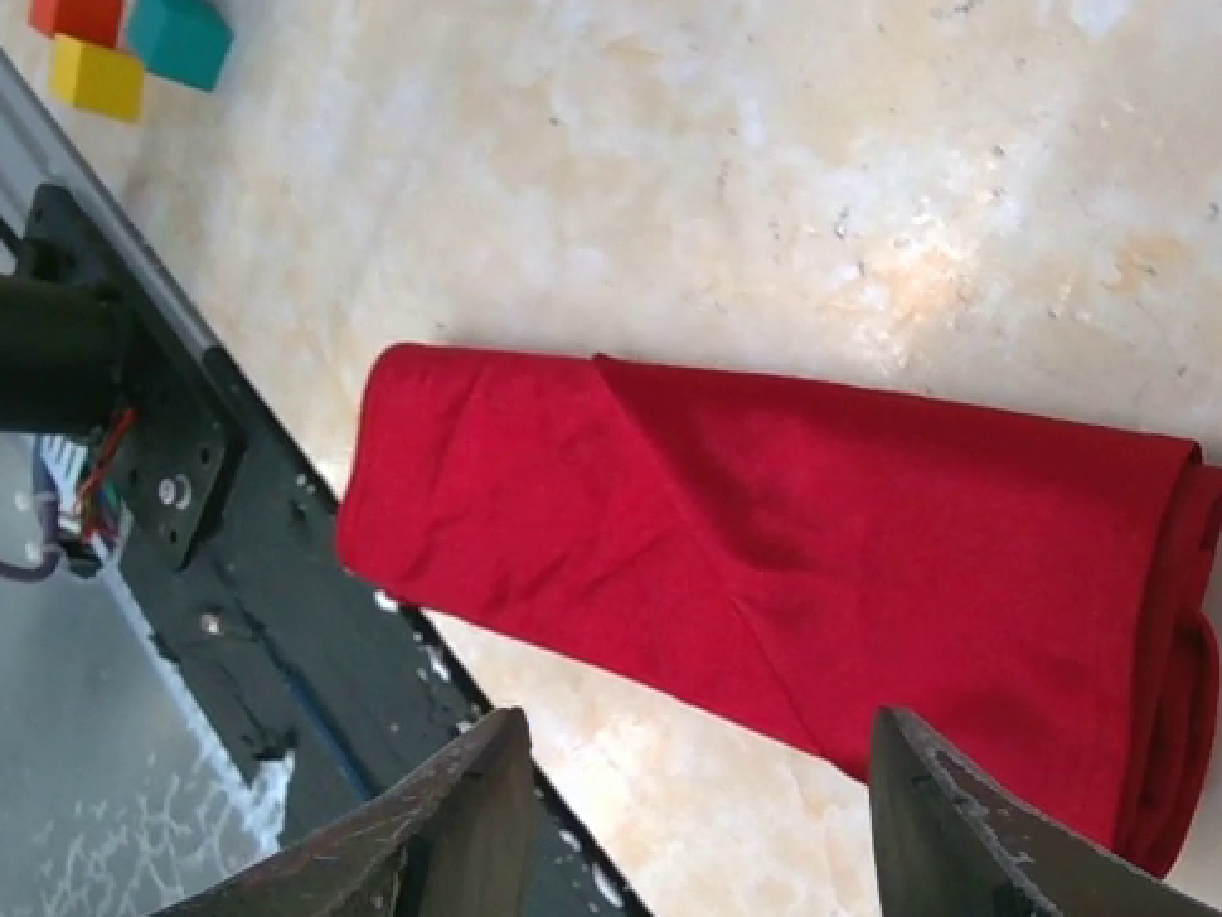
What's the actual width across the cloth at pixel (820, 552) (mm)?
81 millimeters

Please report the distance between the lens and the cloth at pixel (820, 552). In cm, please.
24.1 centimeters

